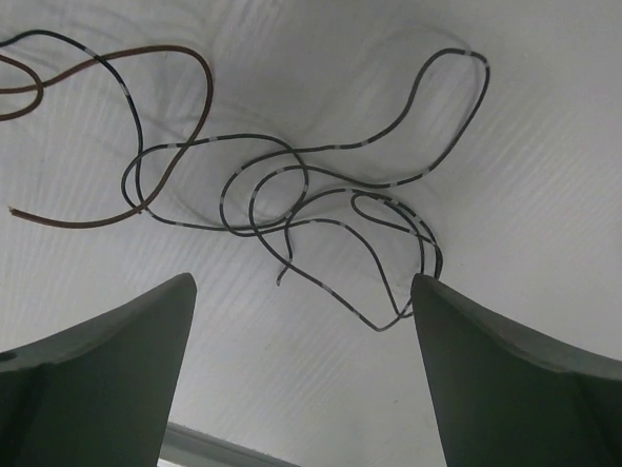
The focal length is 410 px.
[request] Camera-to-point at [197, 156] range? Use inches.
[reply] 6.2 inches
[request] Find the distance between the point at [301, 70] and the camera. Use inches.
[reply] 5.5 inches
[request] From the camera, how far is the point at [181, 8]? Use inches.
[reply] 5.2 inches
